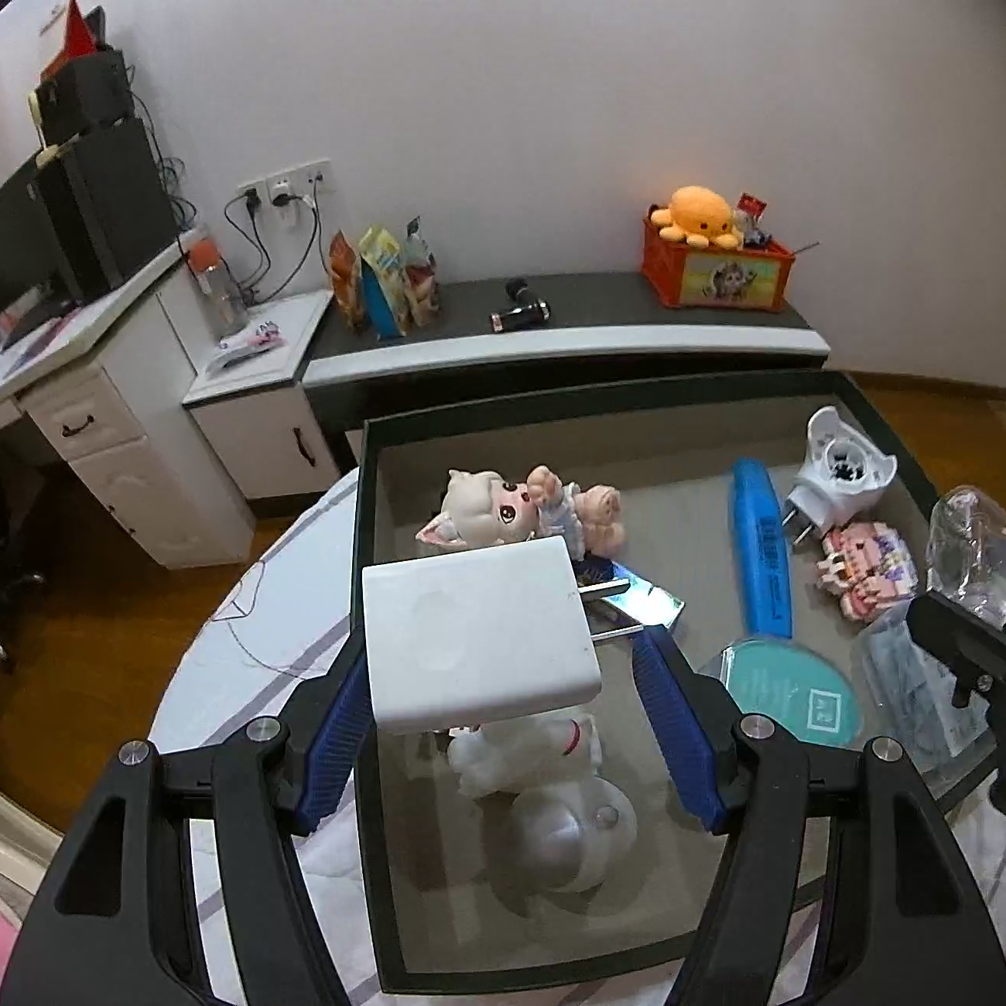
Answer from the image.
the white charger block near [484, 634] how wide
4.8 cm
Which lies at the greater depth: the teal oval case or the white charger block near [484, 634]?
the teal oval case
